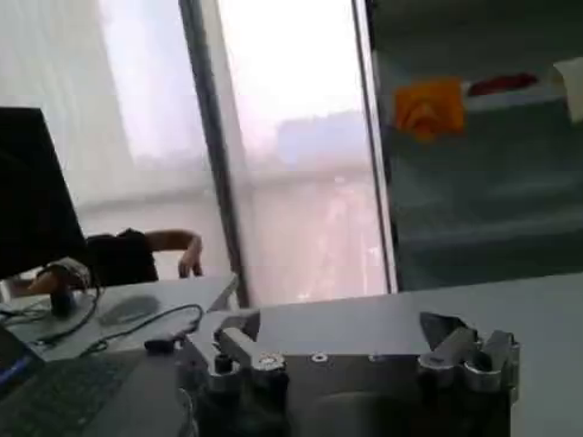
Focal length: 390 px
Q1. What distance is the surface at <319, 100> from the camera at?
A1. ~166.0 centimetres.

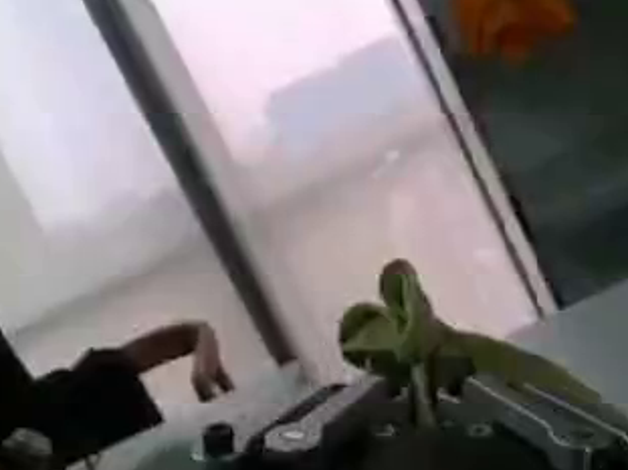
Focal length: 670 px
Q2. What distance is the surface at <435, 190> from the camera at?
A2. ~174.6 centimetres.

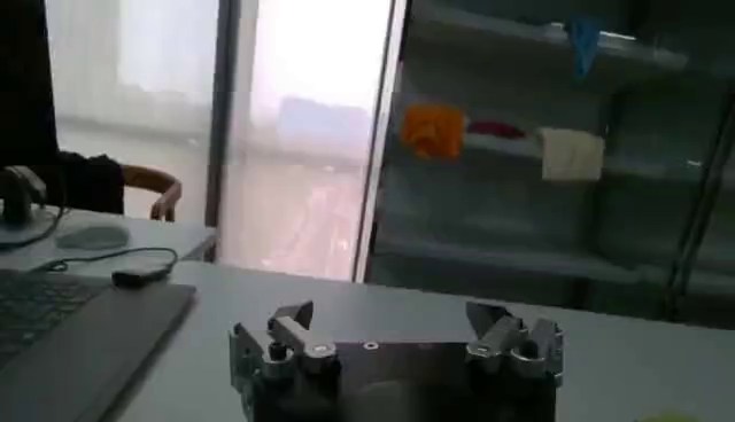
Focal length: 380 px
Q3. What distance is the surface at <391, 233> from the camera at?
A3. ~127.4 centimetres.

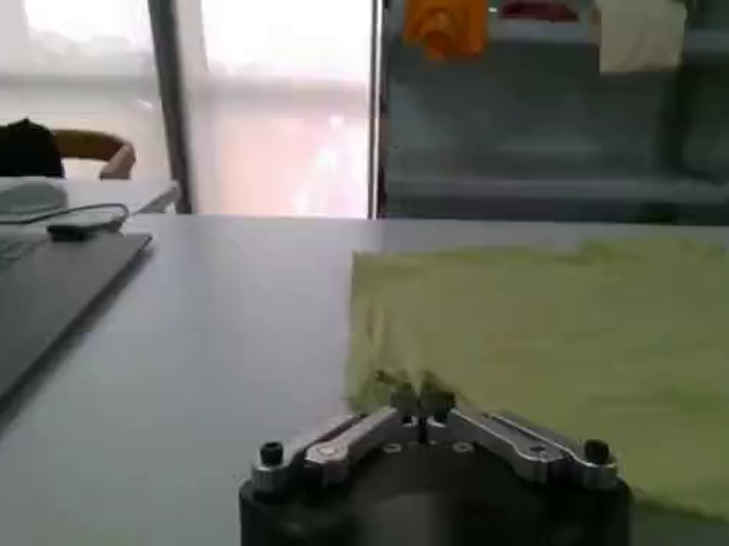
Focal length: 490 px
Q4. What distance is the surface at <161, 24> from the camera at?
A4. ~162.4 centimetres.

